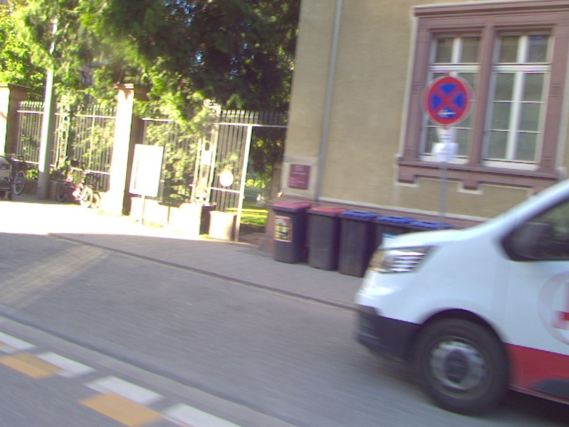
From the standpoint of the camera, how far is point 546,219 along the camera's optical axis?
3393 mm

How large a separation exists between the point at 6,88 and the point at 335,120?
38.0ft

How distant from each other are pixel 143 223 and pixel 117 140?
2355 mm

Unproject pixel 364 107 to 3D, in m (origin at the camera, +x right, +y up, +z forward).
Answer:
(1.51, 1.91, 9.28)

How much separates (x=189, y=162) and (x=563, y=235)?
10.4 m

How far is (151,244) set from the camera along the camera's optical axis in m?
10.0

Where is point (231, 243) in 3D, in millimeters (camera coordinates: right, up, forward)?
(-1151, -637, 11402)

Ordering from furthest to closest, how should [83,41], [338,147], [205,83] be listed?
[83,41], [205,83], [338,147]

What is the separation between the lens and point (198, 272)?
7.99 metres

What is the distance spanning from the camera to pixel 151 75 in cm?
1351

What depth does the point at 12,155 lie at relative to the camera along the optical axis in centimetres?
1652

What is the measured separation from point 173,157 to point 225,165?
1447 millimetres

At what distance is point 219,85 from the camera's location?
467 inches

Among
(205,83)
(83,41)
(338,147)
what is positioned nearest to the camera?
(338,147)

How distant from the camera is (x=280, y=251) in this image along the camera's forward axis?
918 cm

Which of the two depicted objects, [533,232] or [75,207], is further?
[75,207]

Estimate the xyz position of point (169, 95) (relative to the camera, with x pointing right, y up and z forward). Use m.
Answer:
(-2.75, 2.76, 12.46)

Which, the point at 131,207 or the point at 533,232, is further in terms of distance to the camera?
the point at 131,207

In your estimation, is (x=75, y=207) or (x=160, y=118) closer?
(x=160, y=118)

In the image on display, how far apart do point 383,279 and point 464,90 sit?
9.98 ft

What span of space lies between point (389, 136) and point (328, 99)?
1485 mm

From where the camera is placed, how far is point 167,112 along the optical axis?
1212cm

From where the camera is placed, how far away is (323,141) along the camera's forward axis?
9.77 meters
